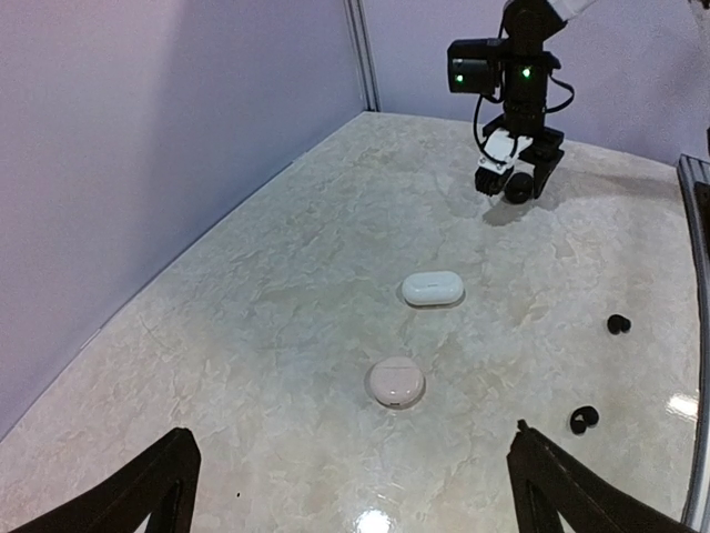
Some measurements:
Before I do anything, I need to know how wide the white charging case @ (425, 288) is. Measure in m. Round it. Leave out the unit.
0.04

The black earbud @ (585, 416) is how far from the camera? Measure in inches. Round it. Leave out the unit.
11

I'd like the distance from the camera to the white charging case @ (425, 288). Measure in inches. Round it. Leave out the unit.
16

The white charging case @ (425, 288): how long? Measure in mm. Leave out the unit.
67

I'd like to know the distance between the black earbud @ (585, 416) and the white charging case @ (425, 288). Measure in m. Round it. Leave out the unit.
0.21

